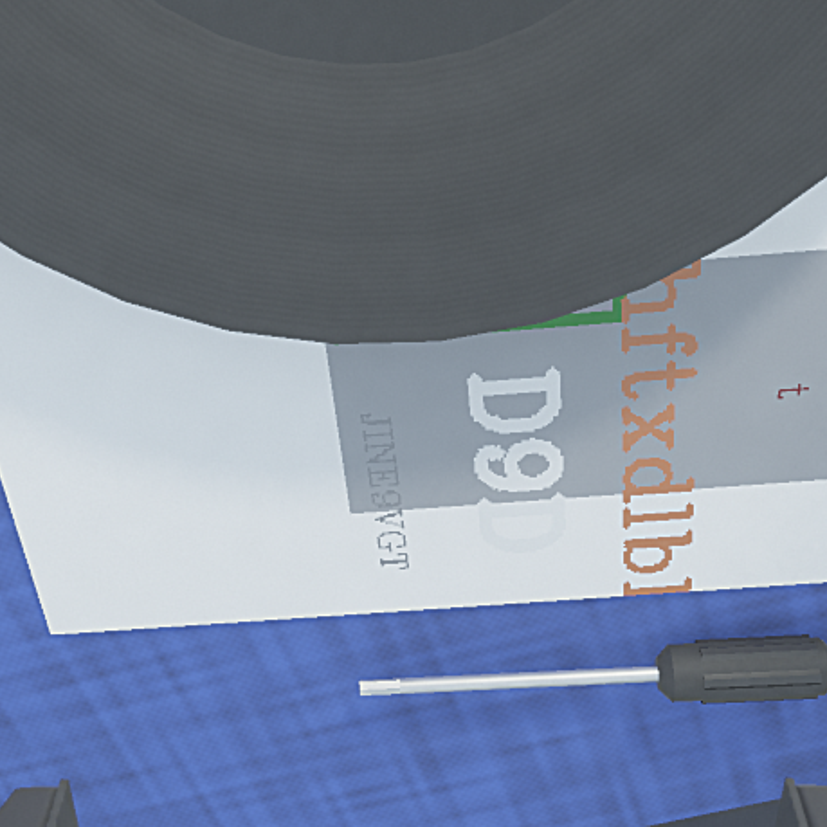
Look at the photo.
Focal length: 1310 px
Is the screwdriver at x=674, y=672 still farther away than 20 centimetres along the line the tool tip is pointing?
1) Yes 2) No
2

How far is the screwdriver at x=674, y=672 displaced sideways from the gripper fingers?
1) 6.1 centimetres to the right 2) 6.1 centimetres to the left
1

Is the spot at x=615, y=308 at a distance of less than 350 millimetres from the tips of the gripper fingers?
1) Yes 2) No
1

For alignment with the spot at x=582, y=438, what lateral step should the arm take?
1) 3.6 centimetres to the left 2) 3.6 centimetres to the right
2

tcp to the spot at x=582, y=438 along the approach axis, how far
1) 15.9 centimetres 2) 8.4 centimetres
1

